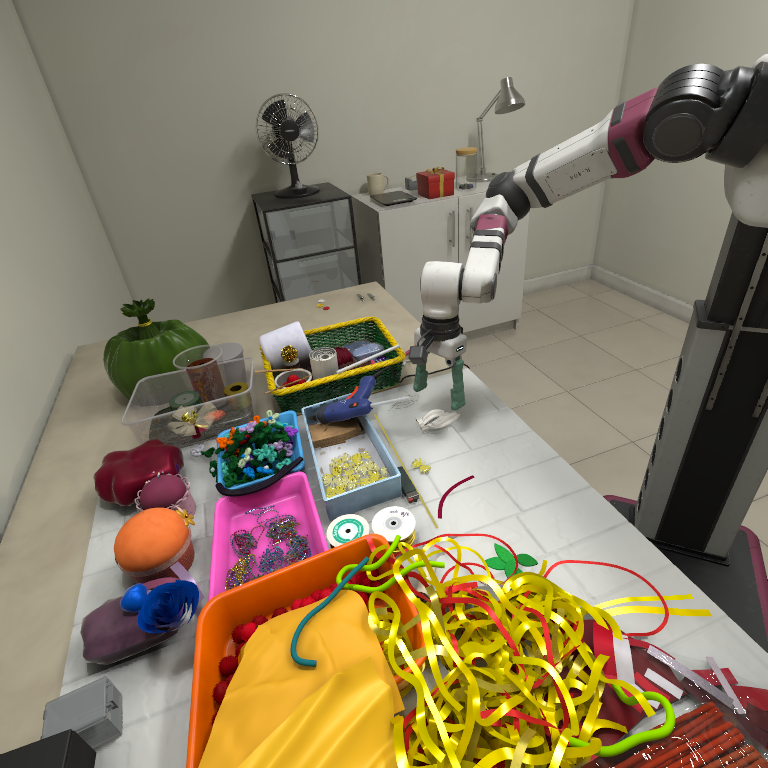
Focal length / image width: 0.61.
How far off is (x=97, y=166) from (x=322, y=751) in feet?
7.736

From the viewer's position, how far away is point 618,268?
3056mm

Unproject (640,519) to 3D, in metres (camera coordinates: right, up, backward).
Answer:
(0.653, -0.345, -1.214)

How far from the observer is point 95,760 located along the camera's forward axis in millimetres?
498

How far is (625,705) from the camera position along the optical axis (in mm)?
492

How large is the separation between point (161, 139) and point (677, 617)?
240.8 cm

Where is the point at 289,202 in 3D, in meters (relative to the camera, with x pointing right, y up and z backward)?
(-0.410, 0.787, -2.070)

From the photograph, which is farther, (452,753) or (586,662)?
(586,662)

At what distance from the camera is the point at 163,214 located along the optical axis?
2.218m

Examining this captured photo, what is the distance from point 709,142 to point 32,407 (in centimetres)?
131.9

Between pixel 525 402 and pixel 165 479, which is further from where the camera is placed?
pixel 525 402

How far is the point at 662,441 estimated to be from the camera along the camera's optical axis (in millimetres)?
1077

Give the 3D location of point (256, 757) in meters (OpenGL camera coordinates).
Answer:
(-0.116, -0.339, -0.433)

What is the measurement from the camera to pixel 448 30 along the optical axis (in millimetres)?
2253

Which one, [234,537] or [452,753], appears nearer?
[452,753]

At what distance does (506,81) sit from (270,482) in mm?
2144

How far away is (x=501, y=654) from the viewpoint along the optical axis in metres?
0.524

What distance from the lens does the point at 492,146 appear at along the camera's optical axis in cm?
260.7

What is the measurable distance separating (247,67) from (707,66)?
6.512ft

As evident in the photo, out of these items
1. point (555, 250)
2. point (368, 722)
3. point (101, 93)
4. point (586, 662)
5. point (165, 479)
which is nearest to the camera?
point (368, 722)

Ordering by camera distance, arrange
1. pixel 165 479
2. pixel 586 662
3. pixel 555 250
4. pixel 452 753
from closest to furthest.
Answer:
pixel 452 753 < pixel 586 662 < pixel 165 479 < pixel 555 250

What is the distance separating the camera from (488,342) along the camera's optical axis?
268.0 cm

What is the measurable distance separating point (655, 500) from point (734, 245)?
0.626 m
